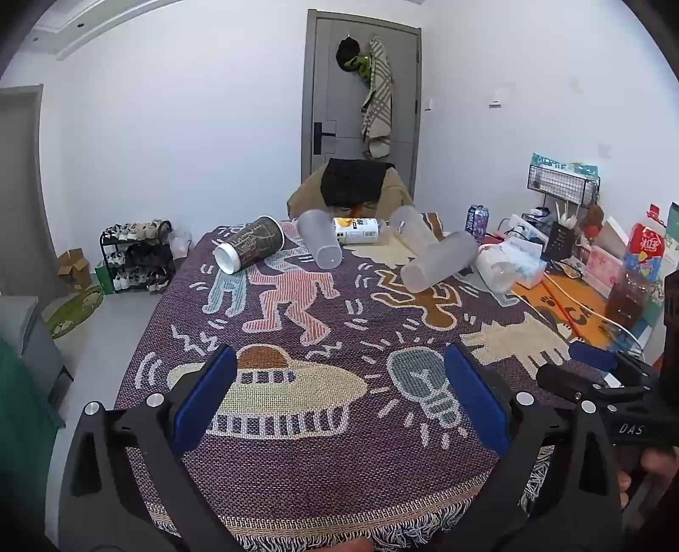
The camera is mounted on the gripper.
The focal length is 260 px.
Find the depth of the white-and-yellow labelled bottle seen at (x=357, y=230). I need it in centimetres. 61.1 centimeters
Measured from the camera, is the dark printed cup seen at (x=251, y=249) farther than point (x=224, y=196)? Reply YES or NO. NO
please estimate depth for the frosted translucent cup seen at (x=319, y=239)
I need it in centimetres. 52.8 centimeters
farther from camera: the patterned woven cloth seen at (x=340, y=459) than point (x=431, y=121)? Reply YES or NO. NO
